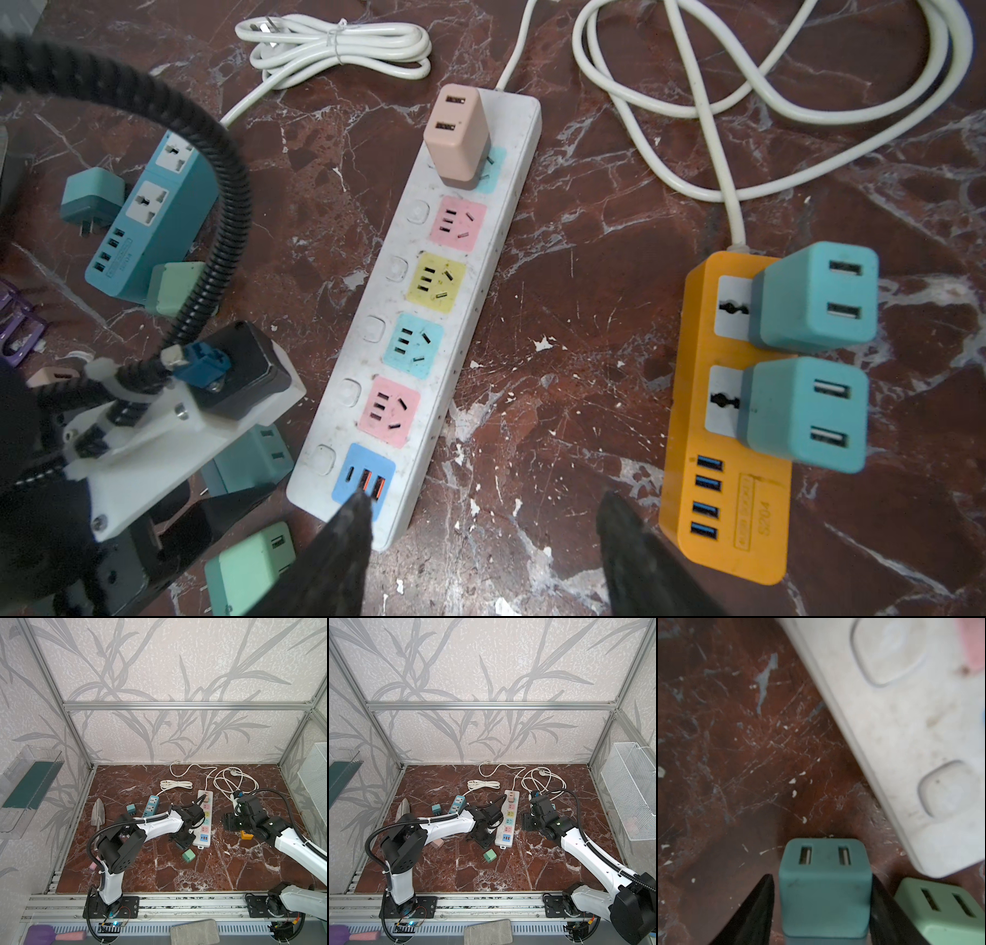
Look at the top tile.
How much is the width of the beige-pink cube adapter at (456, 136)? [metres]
0.042 m
